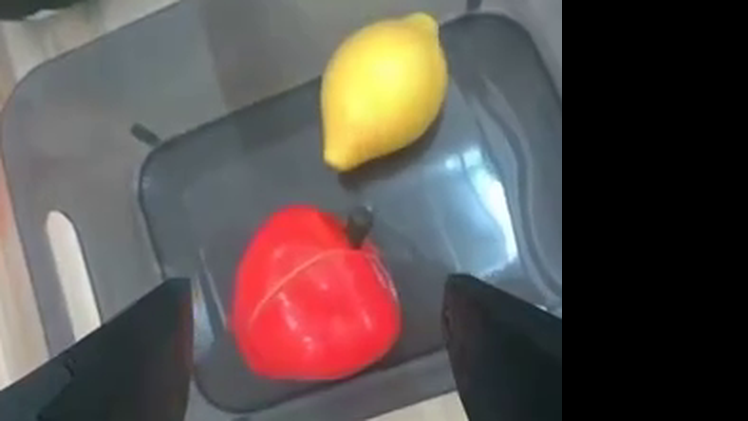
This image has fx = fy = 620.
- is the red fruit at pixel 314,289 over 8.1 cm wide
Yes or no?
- no
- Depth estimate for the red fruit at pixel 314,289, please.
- 19.3 cm
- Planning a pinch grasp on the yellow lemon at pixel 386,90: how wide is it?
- 4.7 cm
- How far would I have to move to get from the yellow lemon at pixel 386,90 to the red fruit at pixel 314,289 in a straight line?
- 7.3 cm
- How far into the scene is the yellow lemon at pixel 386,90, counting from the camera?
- 21.2 cm
